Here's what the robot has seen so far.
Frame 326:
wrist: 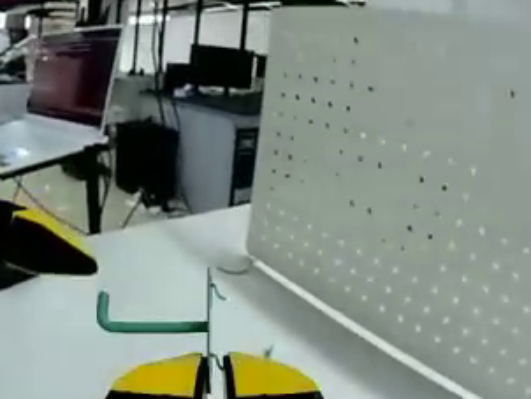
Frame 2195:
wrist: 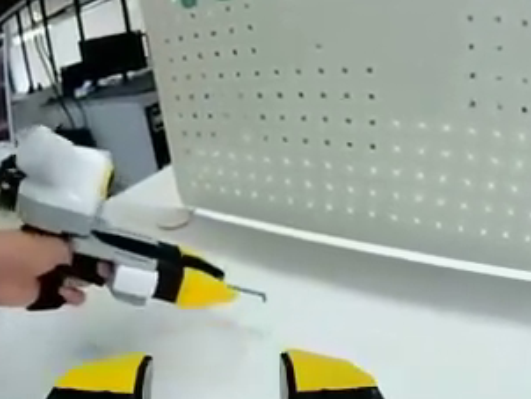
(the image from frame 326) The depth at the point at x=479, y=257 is 31.8 centimetres.
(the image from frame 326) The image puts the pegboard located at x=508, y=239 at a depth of 29.4 centimetres.
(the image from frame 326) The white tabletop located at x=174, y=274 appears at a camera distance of 50.4 centimetres.
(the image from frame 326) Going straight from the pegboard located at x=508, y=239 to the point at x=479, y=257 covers 3.6 centimetres.
